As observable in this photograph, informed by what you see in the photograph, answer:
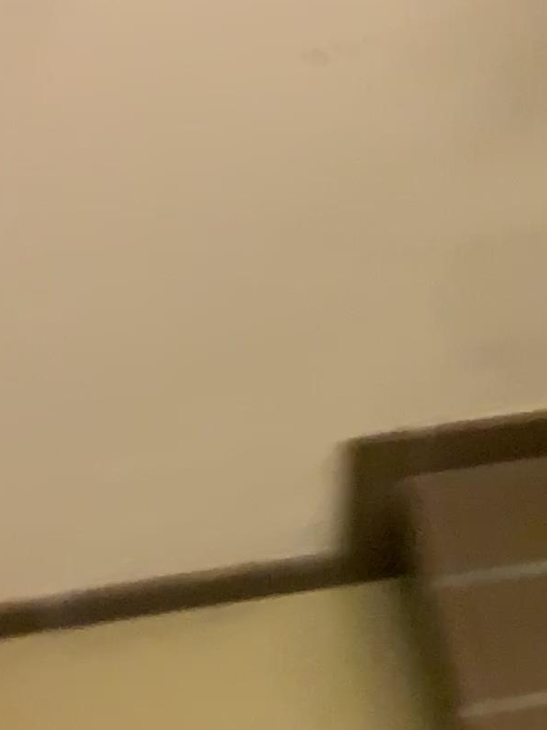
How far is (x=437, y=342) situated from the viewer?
107 cm

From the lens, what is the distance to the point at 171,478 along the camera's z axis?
1.16 m

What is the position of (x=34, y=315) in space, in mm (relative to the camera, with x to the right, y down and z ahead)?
(-154, -32, 968)

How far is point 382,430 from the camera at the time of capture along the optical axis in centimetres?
116

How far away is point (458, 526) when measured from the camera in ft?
3.89

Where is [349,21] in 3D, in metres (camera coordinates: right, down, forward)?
(0.04, -0.19, 0.80)

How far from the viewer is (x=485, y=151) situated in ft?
2.97

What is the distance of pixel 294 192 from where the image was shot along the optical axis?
35.9 inches

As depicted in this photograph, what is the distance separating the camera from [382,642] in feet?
4.33

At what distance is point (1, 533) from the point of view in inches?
46.7

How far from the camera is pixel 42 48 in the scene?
30.9 inches
